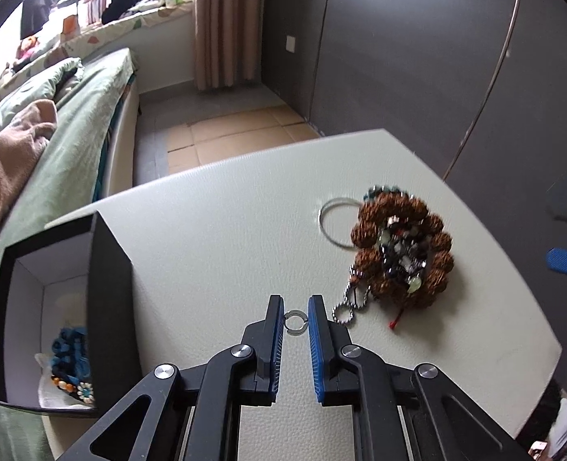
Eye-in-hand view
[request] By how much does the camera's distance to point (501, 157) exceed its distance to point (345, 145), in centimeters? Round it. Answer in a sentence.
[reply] The front-to-back separation from point (345, 145) back to point (501, 157) is 12 centimeters.
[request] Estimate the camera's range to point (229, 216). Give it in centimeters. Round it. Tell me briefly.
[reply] The distance from the camera to point (229, 216) is 20 centimeters.
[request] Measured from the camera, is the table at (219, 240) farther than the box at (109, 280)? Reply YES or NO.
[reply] YES
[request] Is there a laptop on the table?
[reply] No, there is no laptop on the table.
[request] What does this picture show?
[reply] A two-fingered gripper is over a table holding a small ring, a pile of beaded jewellery and an open divided box.
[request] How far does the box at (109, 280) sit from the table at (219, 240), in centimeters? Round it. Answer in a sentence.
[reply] The Euclidean distance from the table at (219, 240) to the box at (109, 280) measures 9 centimeters.
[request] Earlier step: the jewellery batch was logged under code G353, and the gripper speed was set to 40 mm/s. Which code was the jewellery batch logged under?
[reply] G353
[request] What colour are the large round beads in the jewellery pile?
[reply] Reddish brown
